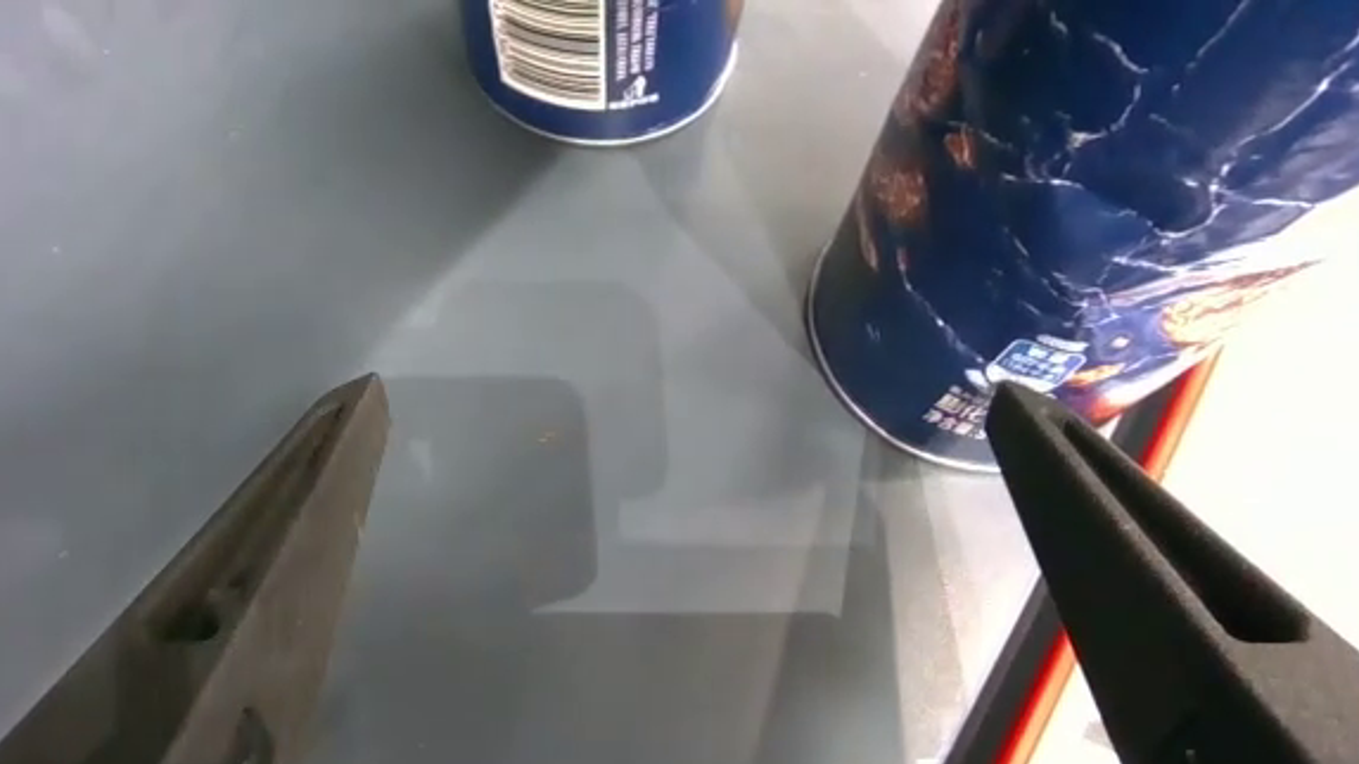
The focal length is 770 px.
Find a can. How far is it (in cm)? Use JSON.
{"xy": [1134, 150], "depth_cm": 8.8}
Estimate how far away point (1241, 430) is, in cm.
16.9
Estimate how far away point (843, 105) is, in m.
0.194
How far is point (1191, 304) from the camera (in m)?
0.106
